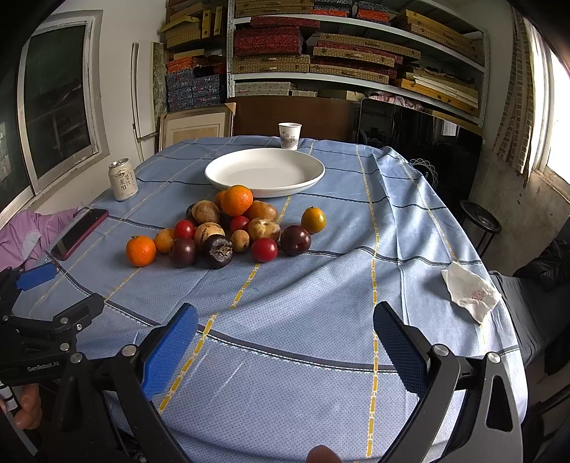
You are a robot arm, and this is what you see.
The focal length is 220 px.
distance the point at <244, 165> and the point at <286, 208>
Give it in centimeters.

22.1 cm

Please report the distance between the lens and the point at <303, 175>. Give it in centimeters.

48.9 cm

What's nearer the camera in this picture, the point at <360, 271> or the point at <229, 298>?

The point at <229, 298>

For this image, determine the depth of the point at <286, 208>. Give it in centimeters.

38.6 cm

